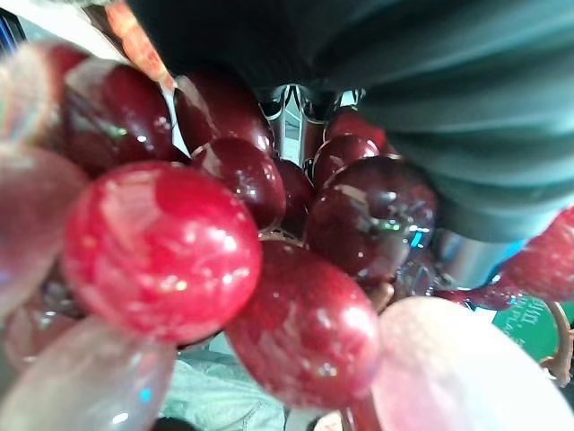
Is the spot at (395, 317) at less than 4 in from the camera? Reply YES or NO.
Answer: YES
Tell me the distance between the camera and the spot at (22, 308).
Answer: 2.4 in from the camera.
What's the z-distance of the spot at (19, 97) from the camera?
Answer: It's roughly 2.5 in from the lens.
